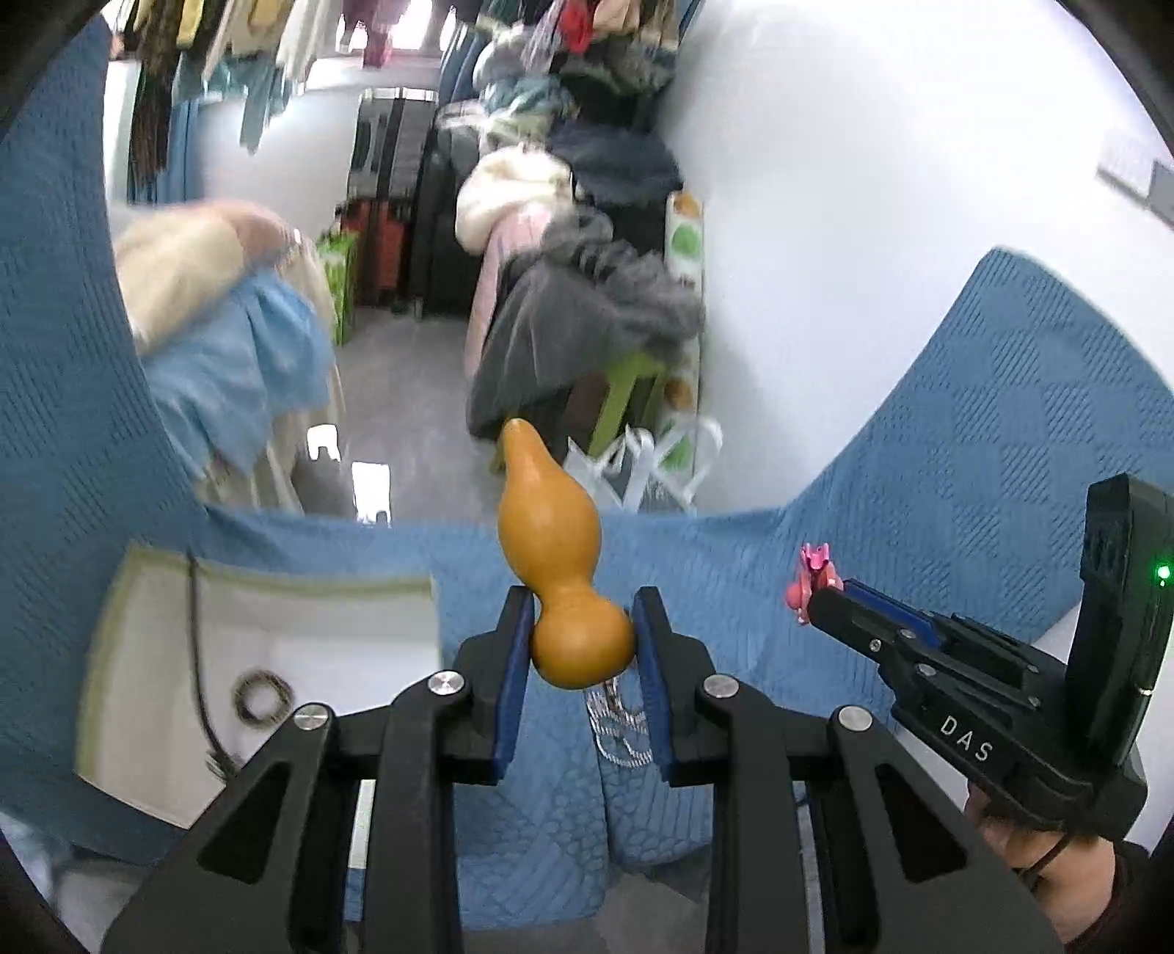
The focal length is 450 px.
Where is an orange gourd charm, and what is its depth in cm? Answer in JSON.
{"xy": [548, 521], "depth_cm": 11.5}
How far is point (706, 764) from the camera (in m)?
0.07
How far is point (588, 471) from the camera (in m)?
0.75
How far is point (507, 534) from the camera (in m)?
0.12
